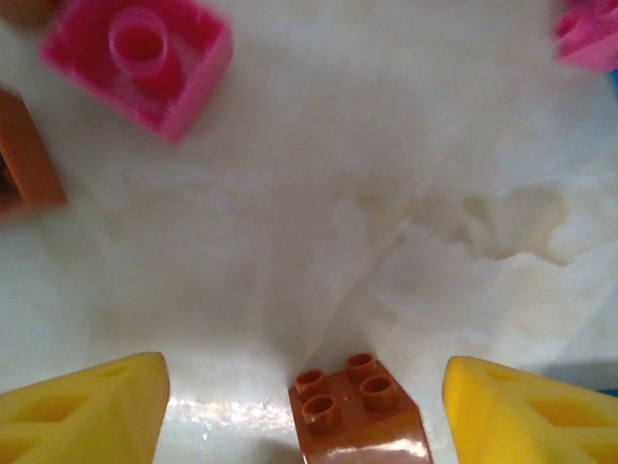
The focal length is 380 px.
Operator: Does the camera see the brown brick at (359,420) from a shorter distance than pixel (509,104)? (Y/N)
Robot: Y
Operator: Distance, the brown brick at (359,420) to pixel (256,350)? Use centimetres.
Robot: approximately 3.8cm
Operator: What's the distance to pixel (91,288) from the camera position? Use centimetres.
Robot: approximately 11.1cm
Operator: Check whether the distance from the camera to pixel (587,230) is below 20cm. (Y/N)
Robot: Y
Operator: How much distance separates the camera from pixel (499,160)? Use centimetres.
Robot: approximately 12.6cm
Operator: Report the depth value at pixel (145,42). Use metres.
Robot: approximately 0.089m
